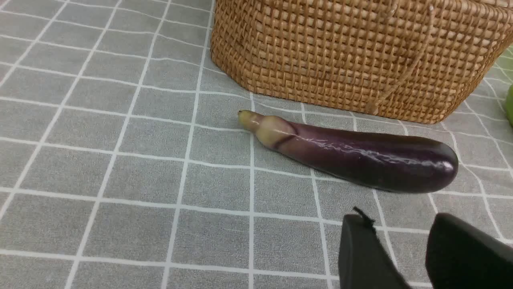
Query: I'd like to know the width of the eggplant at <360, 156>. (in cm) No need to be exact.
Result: 4 cm
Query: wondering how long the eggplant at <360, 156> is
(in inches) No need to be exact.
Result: 6 in
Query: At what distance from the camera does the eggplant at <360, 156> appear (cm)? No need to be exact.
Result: 26 cm
